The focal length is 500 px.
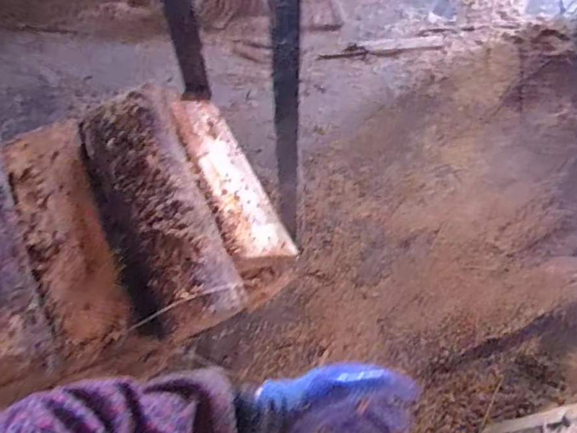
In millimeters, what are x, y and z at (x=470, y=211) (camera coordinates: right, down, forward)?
(584, -18, 1587)

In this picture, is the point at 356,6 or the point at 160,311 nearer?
the point at 160,311

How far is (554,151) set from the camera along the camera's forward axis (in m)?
1.673

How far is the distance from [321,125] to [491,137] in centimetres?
58.9

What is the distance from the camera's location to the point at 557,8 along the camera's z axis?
1.981 meters

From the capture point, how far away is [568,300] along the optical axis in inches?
57.17

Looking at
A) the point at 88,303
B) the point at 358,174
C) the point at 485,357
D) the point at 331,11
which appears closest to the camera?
the point at 88,303

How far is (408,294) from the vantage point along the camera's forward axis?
4.850 ft

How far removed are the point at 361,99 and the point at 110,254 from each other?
1151 millimetres

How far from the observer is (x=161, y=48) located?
165.7cm

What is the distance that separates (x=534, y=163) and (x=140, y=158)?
1.319 m

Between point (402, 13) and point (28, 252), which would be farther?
point (402, 13)

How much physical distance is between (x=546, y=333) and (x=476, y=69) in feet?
3.138

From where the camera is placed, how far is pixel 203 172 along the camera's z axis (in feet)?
3.327

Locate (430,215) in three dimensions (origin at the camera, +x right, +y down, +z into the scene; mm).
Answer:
(448, -3, 1571)

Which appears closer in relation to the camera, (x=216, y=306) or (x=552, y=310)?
(x=216, y=306)

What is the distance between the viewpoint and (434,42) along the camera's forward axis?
1.868 meters

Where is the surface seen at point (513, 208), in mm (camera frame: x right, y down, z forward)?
(723, -26, 1589)

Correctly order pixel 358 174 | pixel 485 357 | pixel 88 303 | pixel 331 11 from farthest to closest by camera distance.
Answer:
pixel 331 11 → pixel 358 174 → pixel 485 357 → pixel 88 303

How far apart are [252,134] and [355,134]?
0.353 meters

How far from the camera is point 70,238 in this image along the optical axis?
0.921m

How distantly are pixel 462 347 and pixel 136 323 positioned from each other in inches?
37.79

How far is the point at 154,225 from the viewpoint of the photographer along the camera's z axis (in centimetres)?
90.2
